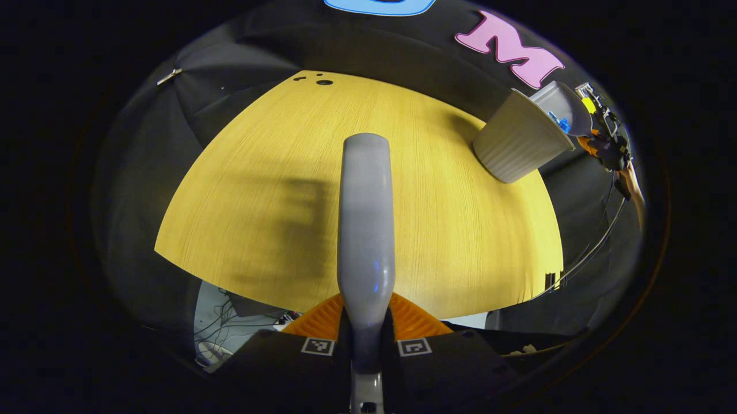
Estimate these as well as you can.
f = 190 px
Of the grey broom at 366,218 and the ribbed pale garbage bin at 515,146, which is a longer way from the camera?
the ribbed pale garbage bin

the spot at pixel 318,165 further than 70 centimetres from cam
no

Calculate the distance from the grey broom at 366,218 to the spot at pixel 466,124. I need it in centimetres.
62.9 centimetres

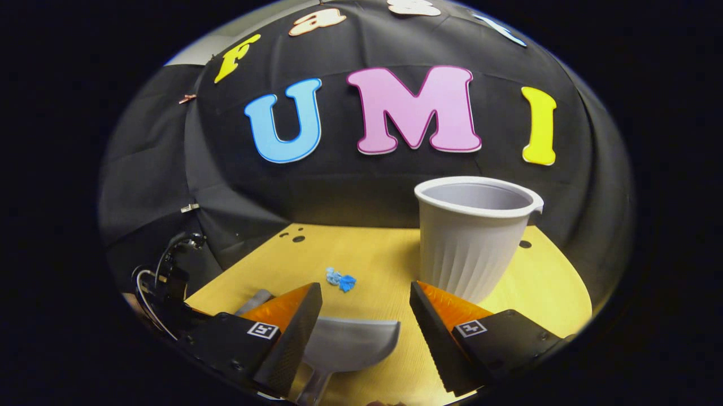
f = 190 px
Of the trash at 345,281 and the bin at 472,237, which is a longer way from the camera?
the trash

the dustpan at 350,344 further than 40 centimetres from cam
no

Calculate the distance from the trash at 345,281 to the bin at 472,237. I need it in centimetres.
30.0 centimetres

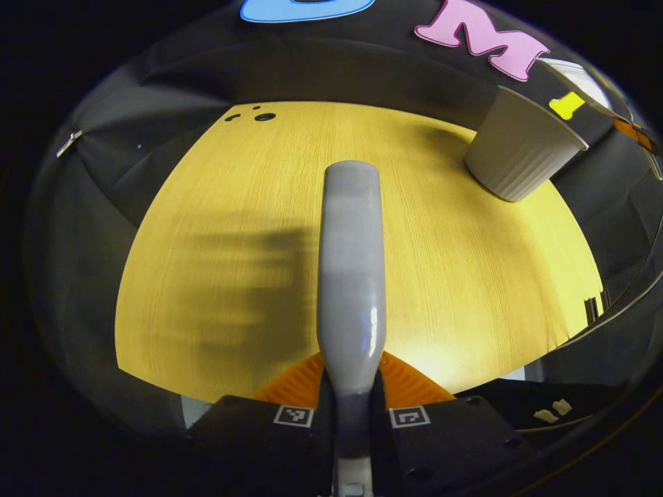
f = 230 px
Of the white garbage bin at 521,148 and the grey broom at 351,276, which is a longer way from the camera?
the white garbage bin

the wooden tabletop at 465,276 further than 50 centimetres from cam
no

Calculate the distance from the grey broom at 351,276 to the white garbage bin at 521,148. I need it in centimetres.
41.9 centimetres

